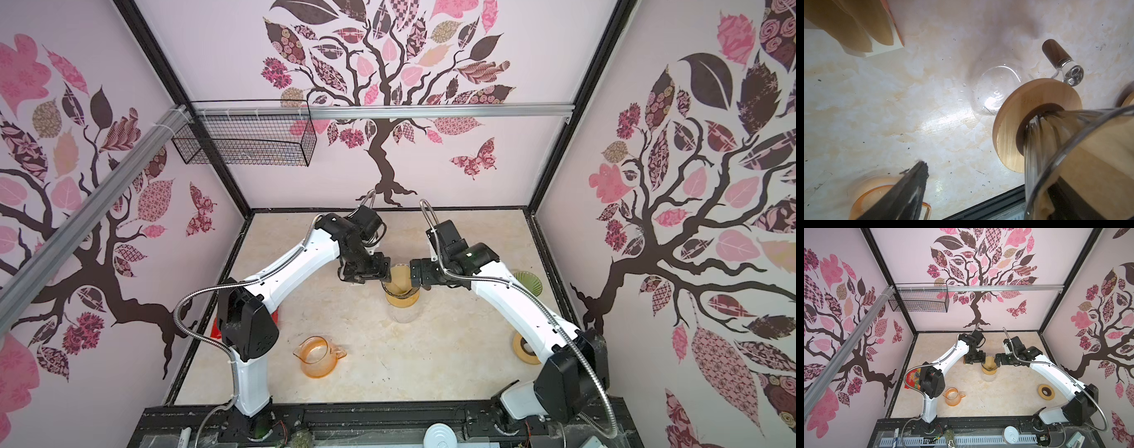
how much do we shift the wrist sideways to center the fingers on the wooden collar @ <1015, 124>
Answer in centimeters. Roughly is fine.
About 3 cm right, I think.
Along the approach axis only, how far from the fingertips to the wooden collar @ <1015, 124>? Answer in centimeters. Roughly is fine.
Around 4 cm to go.
